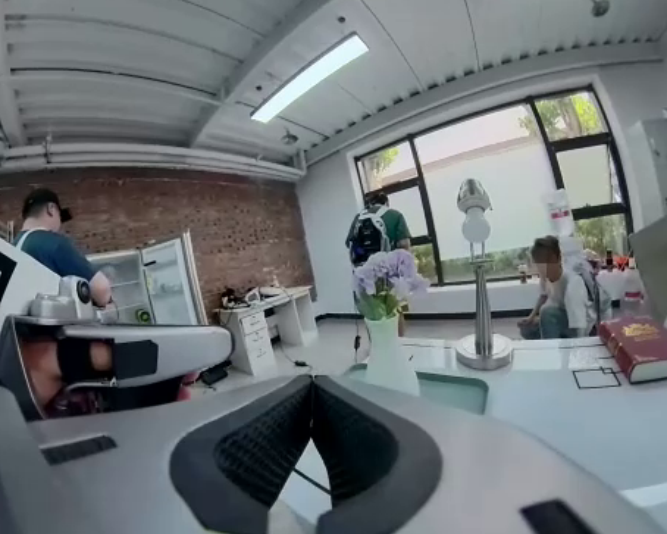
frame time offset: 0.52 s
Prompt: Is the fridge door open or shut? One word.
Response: Open

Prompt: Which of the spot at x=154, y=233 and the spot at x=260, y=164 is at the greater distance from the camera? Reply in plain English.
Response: The spot at x=260, y=164 is the more distant one.

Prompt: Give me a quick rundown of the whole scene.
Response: A gripper is over a white table holding flowers, a metal stand with a bulb-like top, a green tray and a dark red book-like item. Behind it is a room with a brick wall, a white desk and big windows. Three people are in the background, one of them at a fridge on the left.

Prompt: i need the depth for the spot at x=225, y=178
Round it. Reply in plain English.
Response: 2.8 metres or so.

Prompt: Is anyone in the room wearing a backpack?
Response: Yes, the person standing near the window has one on.

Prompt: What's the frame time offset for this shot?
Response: 0.52 s

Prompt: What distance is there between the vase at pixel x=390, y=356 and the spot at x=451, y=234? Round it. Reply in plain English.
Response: Somewhere around 2.8 metres.

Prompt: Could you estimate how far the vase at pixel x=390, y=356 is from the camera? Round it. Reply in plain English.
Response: About 0.4 metres.

